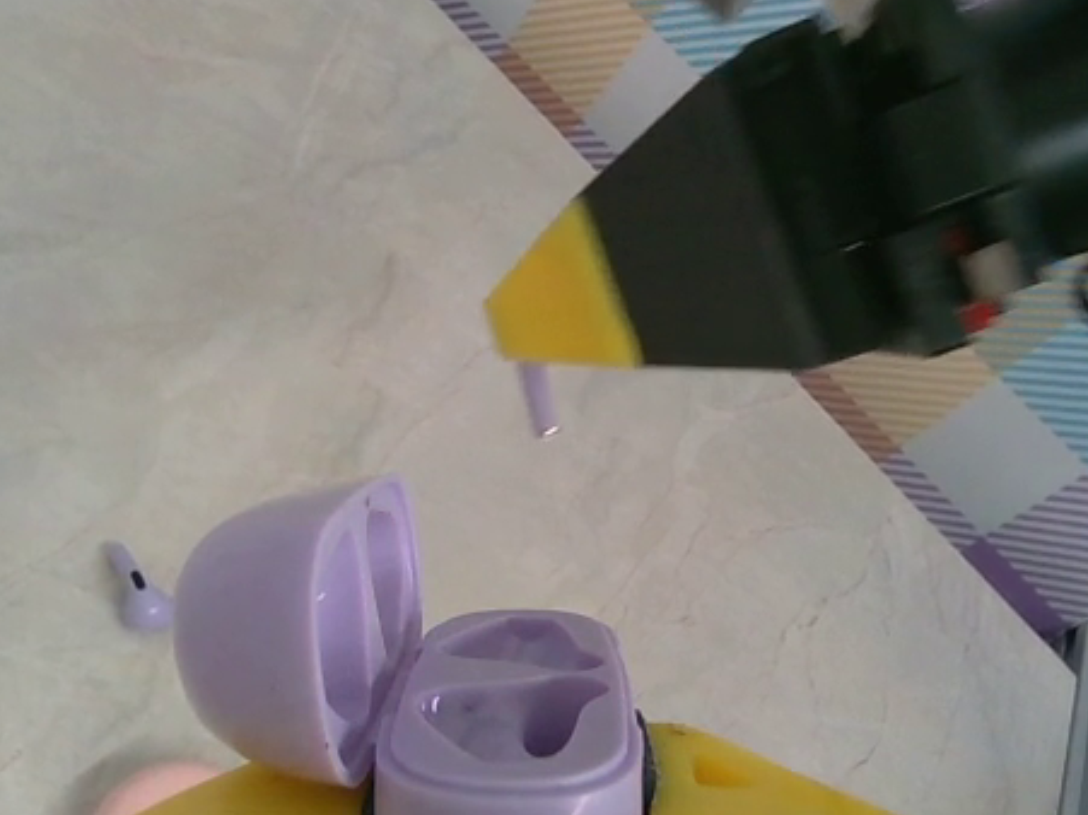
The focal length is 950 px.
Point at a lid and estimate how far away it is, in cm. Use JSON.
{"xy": [297, 618], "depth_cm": 6.5}
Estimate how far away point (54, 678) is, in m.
0.281
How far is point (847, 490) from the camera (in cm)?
59.9
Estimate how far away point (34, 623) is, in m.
0.288
